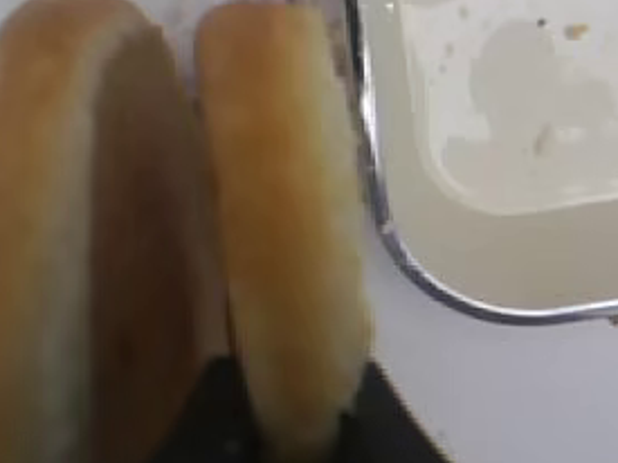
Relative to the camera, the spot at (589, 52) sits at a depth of 20.1 cm.
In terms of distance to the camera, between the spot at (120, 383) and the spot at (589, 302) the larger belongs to the spot at (589, 302).
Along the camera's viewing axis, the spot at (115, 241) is 13.0 cm out.
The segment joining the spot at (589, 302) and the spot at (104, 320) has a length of 10.2 cm.
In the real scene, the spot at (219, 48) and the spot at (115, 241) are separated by 2.8 cm, point to point.
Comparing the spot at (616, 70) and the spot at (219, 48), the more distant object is the spot at (616, 70).
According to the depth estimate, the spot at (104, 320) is 12.4 cm from the camera.
